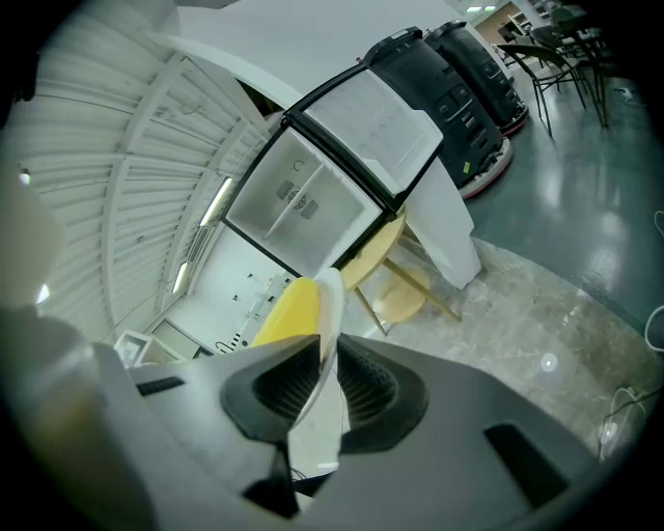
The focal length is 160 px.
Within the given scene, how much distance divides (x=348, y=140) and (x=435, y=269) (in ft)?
3.573

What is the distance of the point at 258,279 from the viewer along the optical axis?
4.389 meters

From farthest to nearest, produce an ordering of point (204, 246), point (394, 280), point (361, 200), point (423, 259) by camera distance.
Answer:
point (204, 246), point (423, 259), point (394, 280), point (361, 200)

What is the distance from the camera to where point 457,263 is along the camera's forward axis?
72.2cm

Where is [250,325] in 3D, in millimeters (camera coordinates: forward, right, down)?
(2610, -1501, 1165)

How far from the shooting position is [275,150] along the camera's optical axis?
43.7cm

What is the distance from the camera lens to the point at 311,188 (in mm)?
655

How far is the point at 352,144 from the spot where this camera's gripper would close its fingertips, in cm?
50.0

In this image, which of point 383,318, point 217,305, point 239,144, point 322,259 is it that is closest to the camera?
point 322,259

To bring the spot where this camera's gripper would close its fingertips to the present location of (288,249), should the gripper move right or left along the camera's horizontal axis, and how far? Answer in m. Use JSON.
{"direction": "left", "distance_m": 0.178}

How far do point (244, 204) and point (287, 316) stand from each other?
58.0 cm

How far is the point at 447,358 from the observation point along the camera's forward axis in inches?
25.26

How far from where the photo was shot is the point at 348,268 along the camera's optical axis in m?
0.584

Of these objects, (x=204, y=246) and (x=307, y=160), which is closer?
(x=307, y=160)

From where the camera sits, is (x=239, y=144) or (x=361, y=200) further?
(x=239, y=144)

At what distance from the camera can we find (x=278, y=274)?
3.999m

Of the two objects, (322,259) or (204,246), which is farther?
(204,246)

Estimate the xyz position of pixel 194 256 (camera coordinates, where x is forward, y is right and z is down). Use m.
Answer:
(3.646, -3.920, -0.172)

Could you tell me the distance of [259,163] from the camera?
0.432m

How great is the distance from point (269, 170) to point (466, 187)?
3.494 feet

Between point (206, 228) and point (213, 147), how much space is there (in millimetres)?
2231

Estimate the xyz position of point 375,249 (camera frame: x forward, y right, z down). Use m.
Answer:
(0.511, 0.147, -0.044)

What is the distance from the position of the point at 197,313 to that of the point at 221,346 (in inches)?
149.18

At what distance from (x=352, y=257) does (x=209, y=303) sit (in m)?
6.051

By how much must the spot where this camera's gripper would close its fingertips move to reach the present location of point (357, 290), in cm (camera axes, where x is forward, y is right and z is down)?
(74.1, 15.2, 10.3)

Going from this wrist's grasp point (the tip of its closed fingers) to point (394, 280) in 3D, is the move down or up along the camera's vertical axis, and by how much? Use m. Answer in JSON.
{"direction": "down", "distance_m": 0.061}

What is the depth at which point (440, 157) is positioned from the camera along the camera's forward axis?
0.666 m
